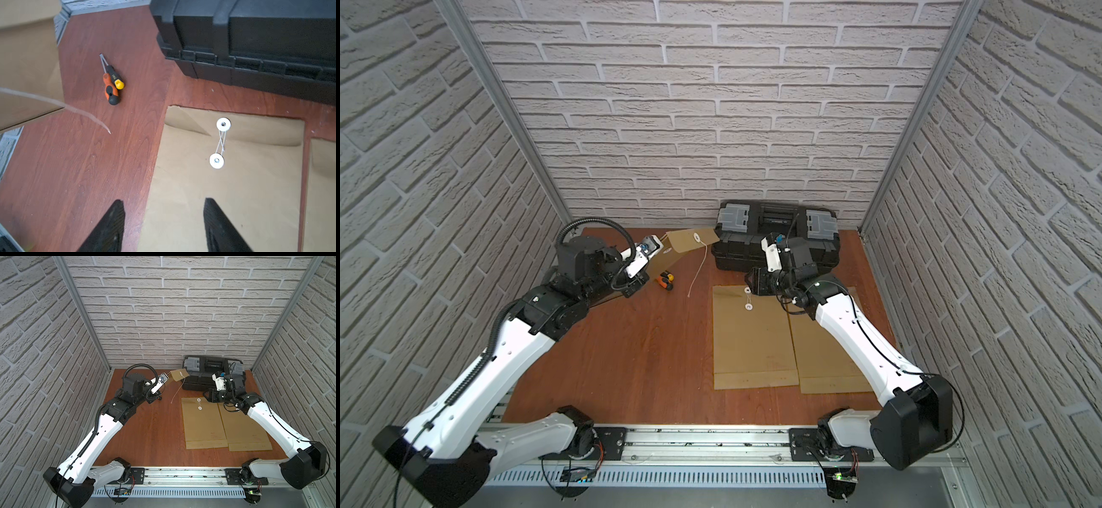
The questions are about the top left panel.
[request] Please tell me the depth of the tied bag @ 229,188 as seen from the camera.
[reply] 11.0 in
[request] Can you tell if pixel 35,239 is closer to the camera than pixel 173,193?
[reply] no
[request] In this picture, how far from the camera is pixel 172,231?
[reply] 11.8 in
[request] Could you work out the distance between the tied bag @ 229,188 and pixel 35,239?
[reply] 19.5 in
[request] By how much does the camera's distance to pixel 142,191 exceed its distance to pixel 247,231?
[reply] 3.2 in
[request] How far apart, point to point, are pixel 247,231 and pixel 191,188?
[reply] 4.0 in
[request] Depth reading at pixel 205,74?
[reply] 11.8 in
